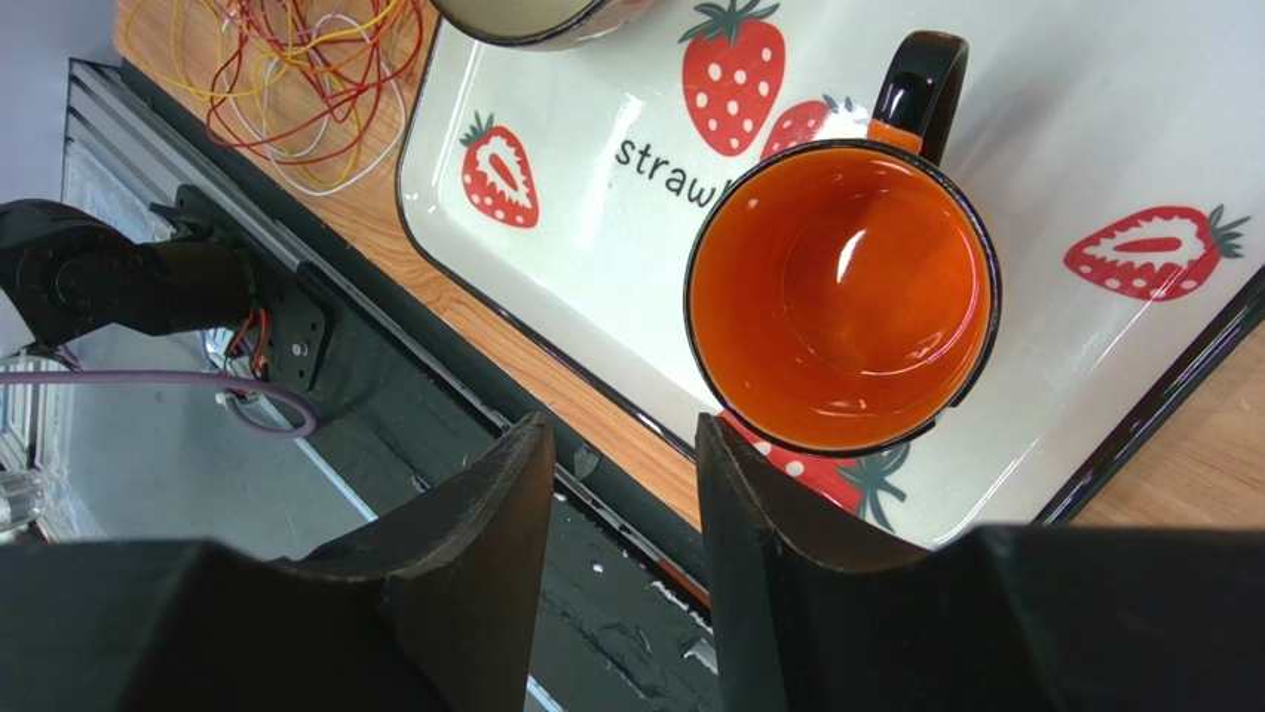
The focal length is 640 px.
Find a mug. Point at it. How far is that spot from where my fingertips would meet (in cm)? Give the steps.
Where the fingertips would meet: at (621, 426), depth ≈ 14.9 cm
Mug: at (845, 282), depth ≈ 25.3 cm
Ahead = object depth - fingertip depth = 25.3 - 14.9 = 10.4 cm
Right of the fingertips ≈ 8.8 cm
Down from the fingertips ≈ -4.5 cm
Total distance = √(ahead² + right² + down²) = √(10.4² + 8.8² + (-4.5)²) = 14.3 cm
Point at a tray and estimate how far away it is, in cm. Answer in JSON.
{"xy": [1105, 163], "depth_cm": 21.0}
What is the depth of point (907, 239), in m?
0.238
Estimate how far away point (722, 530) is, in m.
0.100
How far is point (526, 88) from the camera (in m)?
0.324
